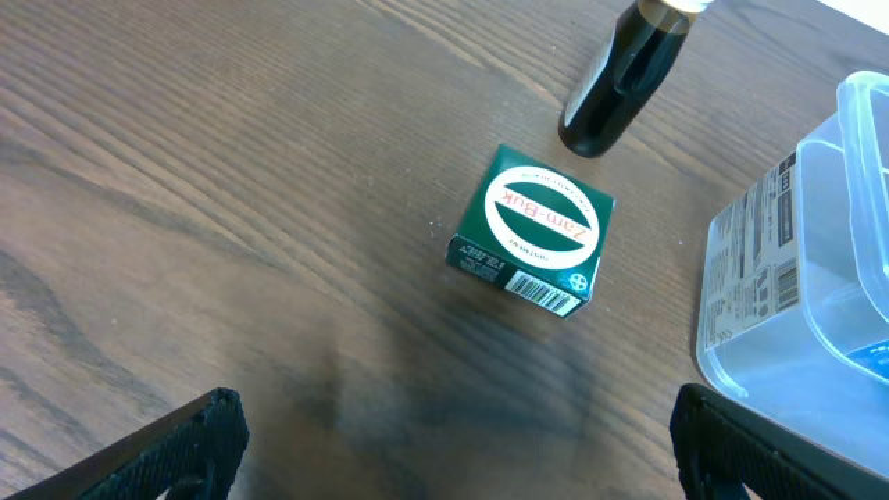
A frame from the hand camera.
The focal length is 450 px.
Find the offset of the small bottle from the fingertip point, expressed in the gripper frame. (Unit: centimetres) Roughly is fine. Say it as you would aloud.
Nine centimetres to the right, five centimetres up and seventeen centimetres forward
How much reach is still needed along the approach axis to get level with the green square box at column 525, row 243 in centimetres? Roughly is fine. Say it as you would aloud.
Eleven centimetres
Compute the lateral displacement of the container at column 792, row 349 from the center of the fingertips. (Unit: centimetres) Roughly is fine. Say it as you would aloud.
Thirteen centimetres to the right
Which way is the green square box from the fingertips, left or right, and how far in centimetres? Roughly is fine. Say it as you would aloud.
Three centimetres to the right
